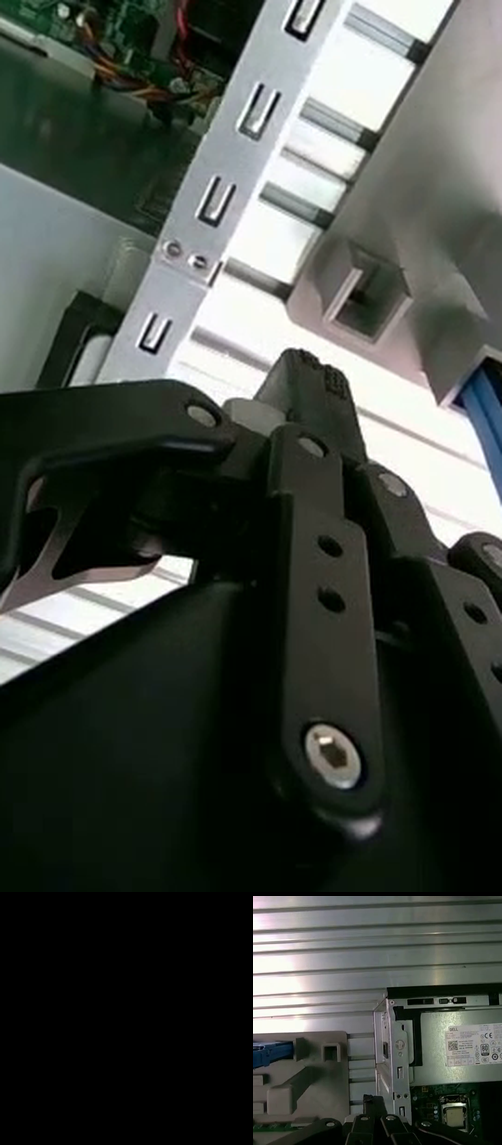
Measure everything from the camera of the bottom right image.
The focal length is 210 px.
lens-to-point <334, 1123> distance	0.10m
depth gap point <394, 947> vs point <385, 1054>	0.05m
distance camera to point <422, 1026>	0.22m
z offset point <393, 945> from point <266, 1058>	0.16m
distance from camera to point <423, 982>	0.38m
